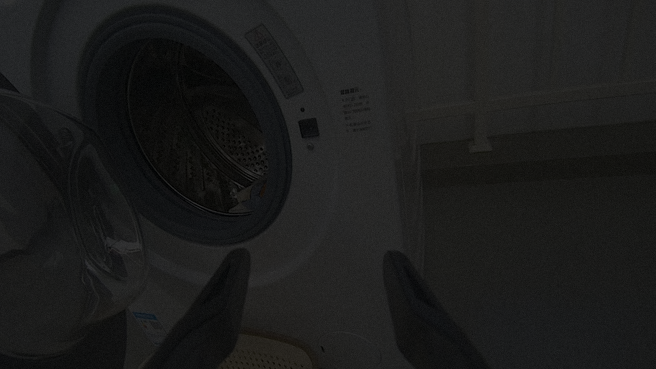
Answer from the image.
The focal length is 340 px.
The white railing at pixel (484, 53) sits ninety-six centimetres from the camera.
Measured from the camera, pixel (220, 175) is seventy-five centimetres away.
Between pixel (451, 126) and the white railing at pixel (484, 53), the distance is twenty-three centimetres.
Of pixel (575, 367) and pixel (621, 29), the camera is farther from pixel (621, 29).
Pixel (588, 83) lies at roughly ninety-eight centimetres from the camera.
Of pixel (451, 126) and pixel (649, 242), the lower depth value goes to pixel (649, 242).
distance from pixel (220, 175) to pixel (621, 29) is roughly one hundred nine centimetres
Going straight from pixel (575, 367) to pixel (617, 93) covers eighty-two centimetres.
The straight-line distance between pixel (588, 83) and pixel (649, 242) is forty-eight centimetres.
